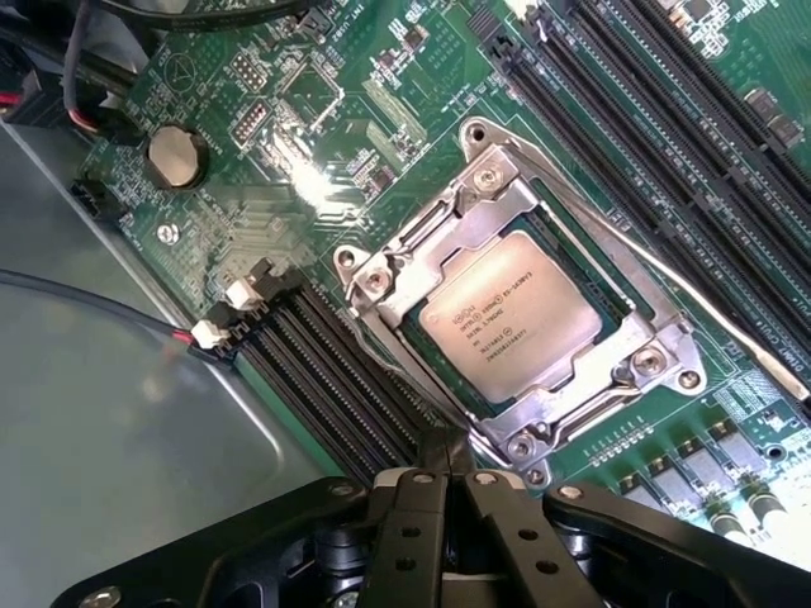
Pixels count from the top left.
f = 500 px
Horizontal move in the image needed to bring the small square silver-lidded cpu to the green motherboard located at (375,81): left.
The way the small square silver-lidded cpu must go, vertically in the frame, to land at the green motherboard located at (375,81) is up.
